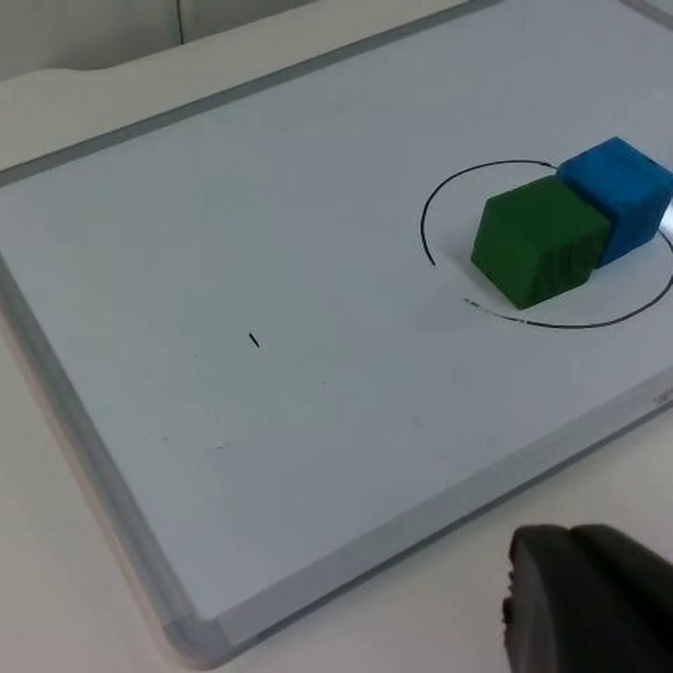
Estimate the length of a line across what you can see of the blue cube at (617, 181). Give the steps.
True span ≈ 6.6 cm
Opposite edges: (600, 144), (646, 242)
Span in pixels = √((646 - 600)² + (242 - 144)²) = 108 px
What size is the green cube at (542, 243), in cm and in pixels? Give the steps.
True span ≈ 7.4 cm
Opposite edges: (496, 197), (582, 283)
Span in pixels = √((582 - 496)² + (283 - 197)²) = 122 px
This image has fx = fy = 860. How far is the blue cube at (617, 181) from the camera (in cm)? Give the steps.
Depth = focal length · true span / span in pixels = 860 · 6.6 / 108 = 52.6 cm
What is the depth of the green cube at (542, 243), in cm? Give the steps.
Depth = focal length · true span / span in pixels = 860 · 7.4 / 122 = 52.2 cm
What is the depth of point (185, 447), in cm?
46.1
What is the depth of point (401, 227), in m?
0.56
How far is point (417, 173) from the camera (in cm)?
60.0
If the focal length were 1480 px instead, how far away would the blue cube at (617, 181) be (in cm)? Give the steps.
Depth = focal length · true span / span in pixels = 1480 · 6.6 / 108 = 90.4 cm
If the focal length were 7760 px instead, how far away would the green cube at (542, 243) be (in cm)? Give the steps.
Depth = focal length · true span / span in pixels = 7760 · 7.4 / 122 = 470.7 cm
